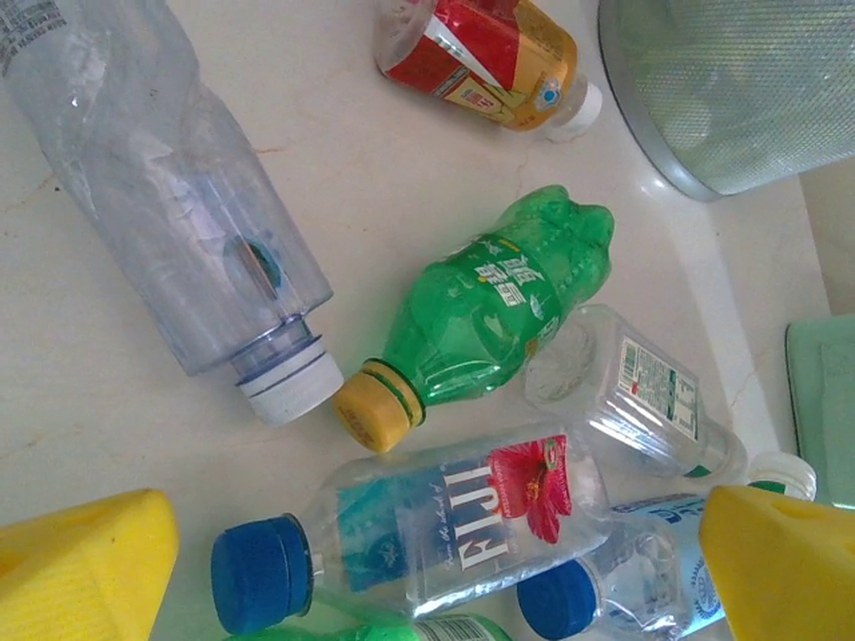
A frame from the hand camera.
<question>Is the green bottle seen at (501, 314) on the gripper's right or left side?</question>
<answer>From what I can see, right.</answer>
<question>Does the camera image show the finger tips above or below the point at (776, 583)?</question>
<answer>The finger tips appear above the point at (776, 583) in the camera image.</answer>
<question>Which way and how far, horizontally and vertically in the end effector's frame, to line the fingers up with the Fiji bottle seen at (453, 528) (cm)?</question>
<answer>It's 1 cm right and 7 cm down in the gripper's frame.</answer>
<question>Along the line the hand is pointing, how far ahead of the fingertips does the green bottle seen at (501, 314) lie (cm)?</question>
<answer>12 cm from the fingertips.</answer>
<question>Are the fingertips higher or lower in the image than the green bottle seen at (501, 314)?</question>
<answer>The fingertips are lower in the image.</answer>
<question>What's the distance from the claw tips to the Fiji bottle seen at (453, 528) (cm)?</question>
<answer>The gap is 9 cm.</answer>
